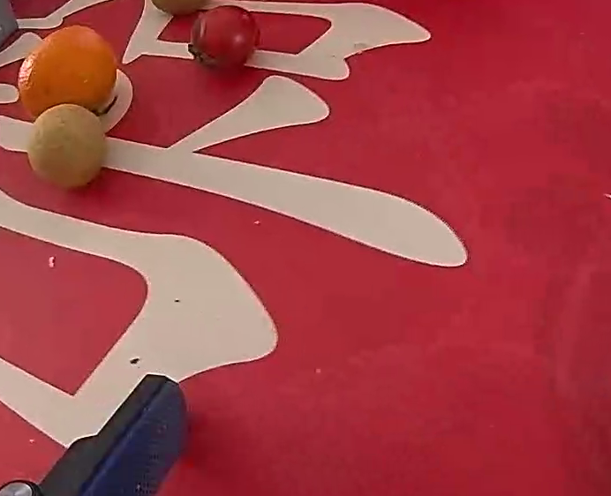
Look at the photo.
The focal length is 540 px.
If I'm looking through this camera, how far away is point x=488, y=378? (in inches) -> 4.5 inches.
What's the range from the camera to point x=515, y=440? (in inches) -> 4.1 inches.
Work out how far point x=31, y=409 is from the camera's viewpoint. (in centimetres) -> 12.6 centimetres.
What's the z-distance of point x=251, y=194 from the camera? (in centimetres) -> 15.1 centimetres.
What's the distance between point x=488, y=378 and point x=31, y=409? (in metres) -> 0.115 metres.
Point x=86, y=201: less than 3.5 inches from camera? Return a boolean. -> False
